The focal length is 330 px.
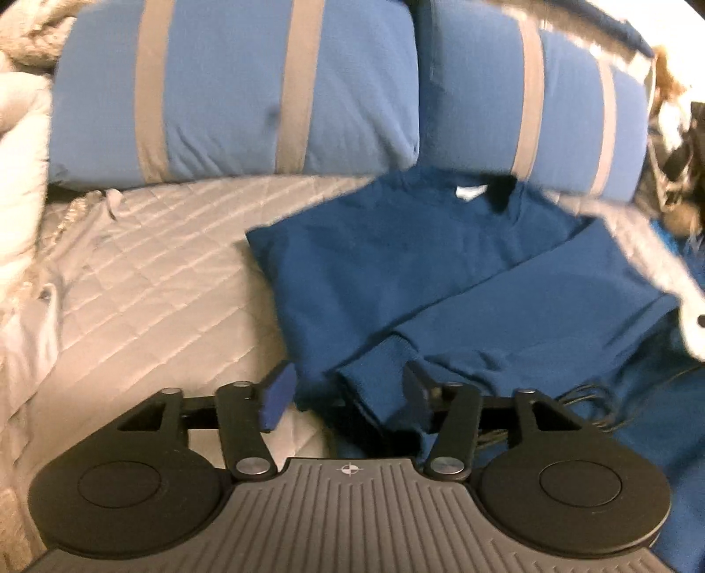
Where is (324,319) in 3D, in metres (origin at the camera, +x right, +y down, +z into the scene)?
(-0.017, 0.019, 0.207)

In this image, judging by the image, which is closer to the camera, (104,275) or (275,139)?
(104,275)

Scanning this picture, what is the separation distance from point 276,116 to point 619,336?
18.48 inches

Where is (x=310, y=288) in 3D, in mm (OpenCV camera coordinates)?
(-28, -1, 228)

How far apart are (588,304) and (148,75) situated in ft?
1.898

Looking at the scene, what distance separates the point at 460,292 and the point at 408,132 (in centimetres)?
27.1

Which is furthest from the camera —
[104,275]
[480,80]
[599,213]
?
[599,213]

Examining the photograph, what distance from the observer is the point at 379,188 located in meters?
0.385

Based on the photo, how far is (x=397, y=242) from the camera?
0.303 metres

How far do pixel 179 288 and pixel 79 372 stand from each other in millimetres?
124

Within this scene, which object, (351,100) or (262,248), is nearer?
(262,248)

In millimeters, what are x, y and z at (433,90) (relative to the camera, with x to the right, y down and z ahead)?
(122, -293, 395)

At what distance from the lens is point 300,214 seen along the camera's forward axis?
0.336 m

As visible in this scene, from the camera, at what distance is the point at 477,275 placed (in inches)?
11.10

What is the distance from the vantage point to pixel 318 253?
265 mm

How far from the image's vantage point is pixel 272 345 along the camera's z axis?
9.38 inches

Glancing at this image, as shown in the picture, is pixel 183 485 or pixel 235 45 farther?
pixel 235 45

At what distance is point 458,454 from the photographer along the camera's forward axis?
61 mm

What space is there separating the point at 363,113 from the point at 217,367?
35.3cm

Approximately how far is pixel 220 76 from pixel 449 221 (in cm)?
33.5

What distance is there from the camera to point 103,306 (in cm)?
24.1

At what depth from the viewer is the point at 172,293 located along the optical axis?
10.43 inches

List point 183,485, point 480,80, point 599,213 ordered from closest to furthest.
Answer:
point 183,485 → point 480,80 → point 599,213
